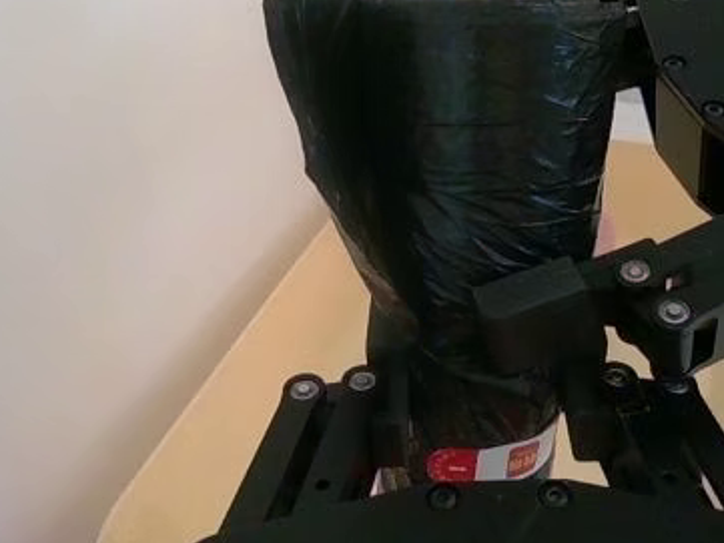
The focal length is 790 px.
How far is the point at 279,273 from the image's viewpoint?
1.465 feet

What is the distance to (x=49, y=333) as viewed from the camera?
0.303 meters

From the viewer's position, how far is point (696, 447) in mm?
139

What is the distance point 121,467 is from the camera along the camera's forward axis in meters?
0.351

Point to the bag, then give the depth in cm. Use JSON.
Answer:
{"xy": [456, 165], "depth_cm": 14.3}

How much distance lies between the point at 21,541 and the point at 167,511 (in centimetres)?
5.1

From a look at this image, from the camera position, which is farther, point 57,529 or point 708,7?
point 57,529

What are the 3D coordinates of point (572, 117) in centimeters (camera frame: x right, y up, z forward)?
(3.8, 2.8, 13.9)

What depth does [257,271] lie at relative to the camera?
42.6 cm

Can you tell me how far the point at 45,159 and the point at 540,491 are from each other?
0.744ft

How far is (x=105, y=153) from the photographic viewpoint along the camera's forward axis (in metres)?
0.312

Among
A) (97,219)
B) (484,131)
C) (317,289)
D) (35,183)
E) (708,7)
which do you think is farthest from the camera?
(317,289)

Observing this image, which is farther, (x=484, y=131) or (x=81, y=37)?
(x=81, y=37)

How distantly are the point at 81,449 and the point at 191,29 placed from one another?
0.585 ft

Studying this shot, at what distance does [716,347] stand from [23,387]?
0.796 feet

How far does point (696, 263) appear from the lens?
0.460 feet

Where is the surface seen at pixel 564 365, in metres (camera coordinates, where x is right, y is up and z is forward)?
(0.039, -0.018, 0.151)

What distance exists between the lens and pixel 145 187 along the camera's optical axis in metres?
0.335
